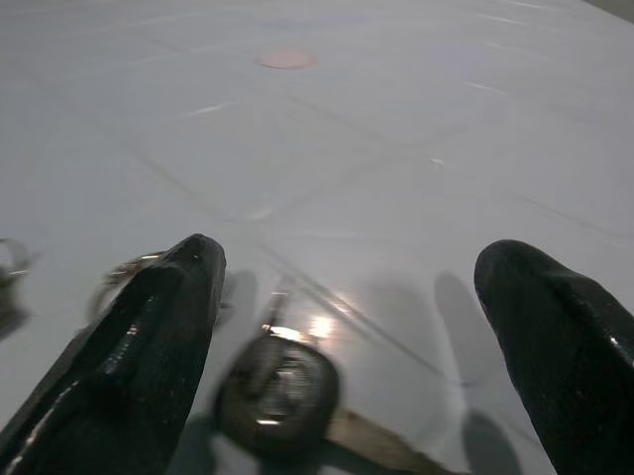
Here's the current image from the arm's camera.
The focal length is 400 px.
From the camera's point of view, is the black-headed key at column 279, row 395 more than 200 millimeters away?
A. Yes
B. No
B

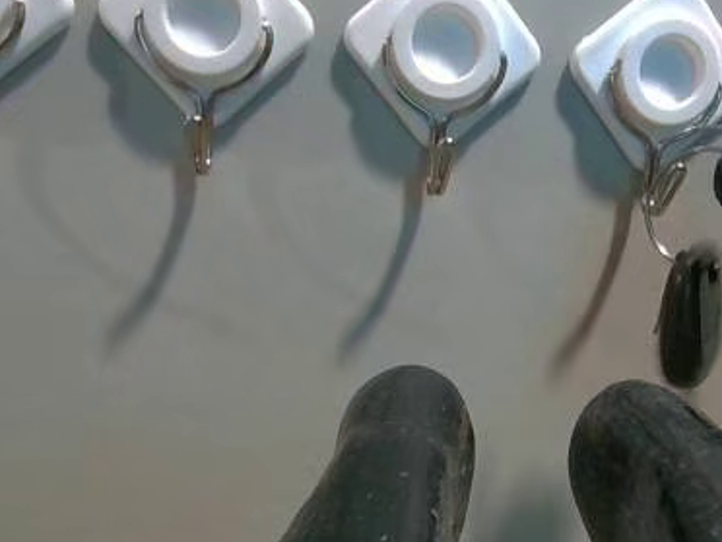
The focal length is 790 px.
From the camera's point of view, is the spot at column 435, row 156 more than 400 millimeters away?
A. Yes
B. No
B

